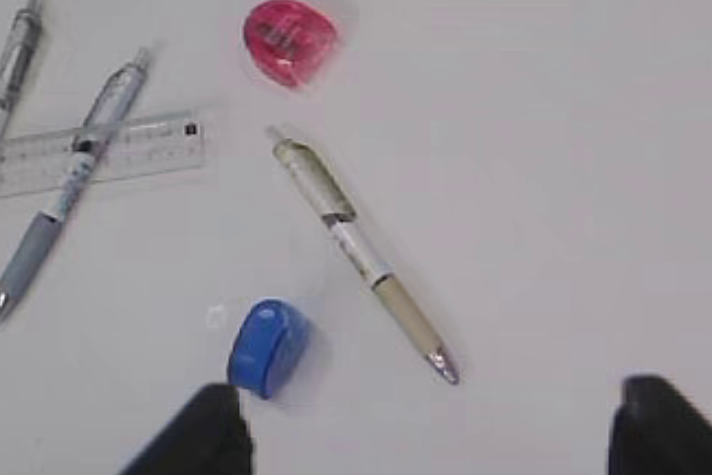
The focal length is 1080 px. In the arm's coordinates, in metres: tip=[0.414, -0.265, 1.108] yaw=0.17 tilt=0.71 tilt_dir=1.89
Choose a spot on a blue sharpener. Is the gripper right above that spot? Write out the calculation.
Blue sharpener: pixel (271, 341)
Spot straight below the gripper: (511, 468)
Error right in the image ≈ -0.095 m
Error up in the image ≈ 0.050 m
Image right, in the arm's axes = (cos(yaw), sin(yaw)) = (cos(0.17), sin(0.17)) = (0.986, 0.169)
Image up, in the arm's axes = (-sin(yaw), cos(yaw)) = (-0.169, 0.986)
Move = error right × image right + error up × image up = -0.095 × (0.986, 0.169) + 0.050 × (-0.169, 0.986) = (-0.102, 0.033) m
Goal = tip + move = (0.414, -0.265) + (-0.102, 0.033) = (0.312, -0.232) m
Length of the move = √((-0.102)² + 0.033²) = 0.107 m
Lined up (within 0.02 m)? 0.107 ≥ 0.02, so no
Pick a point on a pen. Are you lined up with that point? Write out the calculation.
Pen: pixel (302, 161)
Spot straight below the gripper: (511, 468)
Error right in the image ≈ -0.092 m
Error up in the image ≈ 0.138 m
Image right, in the arm's axes = (cos(yaw), sin(yaw)) = (cos(0.17), sin(0.17)) = (0.986, 0.169)
Image up, in the arm's axes = (-sin(yaw), cos(yaw)) = (-0.169, 0.986)
Move = error right × image right + error up × image up = -0.092 × (0.986, 0.169) + 0.138 × (-0.169, 0.986) = (-0.114, 0.121) m
Goal = tip + move = (0.414, -0.265) + (-0.114, 0.121) = (0.300, -0.144) m
Length of the move = √((-0.114)² + 0.121²) = 0.166 m
Lined up (within 0.02 m)? 0.166 ≥ 0.02, so no
